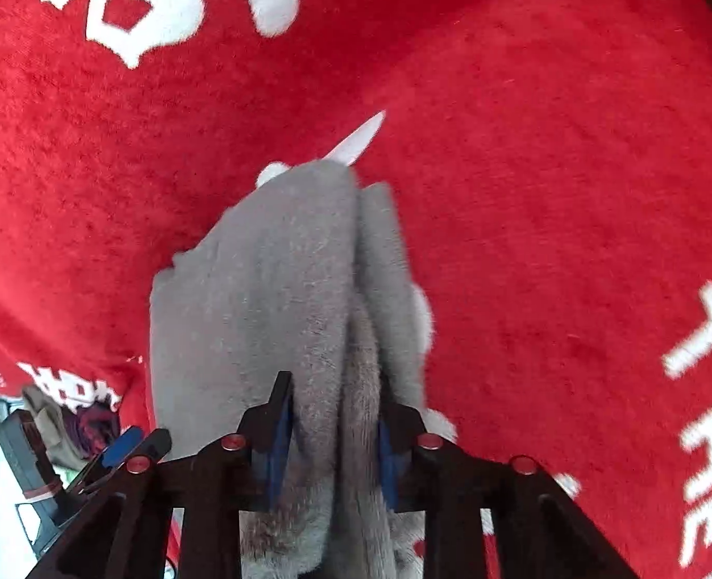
Prompt: Which one is farther, camera-wise: the spot at <116, 230> or the spot at <578, 124>?
Response: the spot at <116, 230>

Prompt: How far is the spot at <412, 101> from where the picture was taken, in millimeters?
Response: about 146 millimeters

Prompt: Depth-wise, which is further back, the spot at <517, 537> or the spot at <530, 68>?
Response: the spot at <530, 68>

Prompt: What's the camera's distance to the spot at <505, 438>, in millimeters?
Response: about 97 millimeters

Prompt: Estimate depth: the spot at <314, 507>. Answer in millimeters.
Response: about 89 millimeters

Prompt: Tell me how far it is between the spot at <116, 230> and the spot at <314, 507>. Answer in millimeters.
Response: about 243 millimeters

